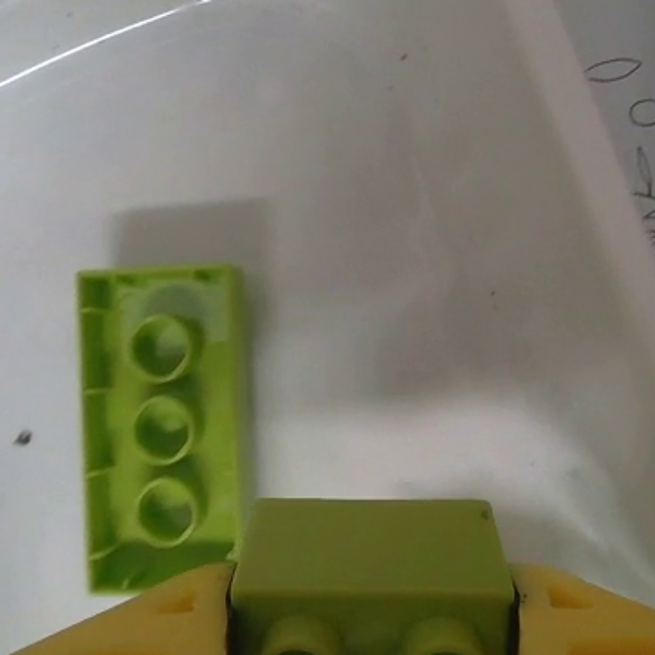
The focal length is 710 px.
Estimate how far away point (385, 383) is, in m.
0.143
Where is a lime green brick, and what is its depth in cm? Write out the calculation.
Location: (161, 329)
Edge pixels: (84, 432), (248, 425)
Size in pixels = √((248 - 84)² + (432 - 425)²) = 164 px
Actual size ≈ 3.3 cm
Depth = focal length · actual size / size in pixels = 710 · 3.3 / 164 = 14.3 cm
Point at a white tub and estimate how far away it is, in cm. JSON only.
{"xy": [325, 98], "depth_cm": 14.3}
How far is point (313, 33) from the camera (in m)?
0.141
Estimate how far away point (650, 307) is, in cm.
13.8
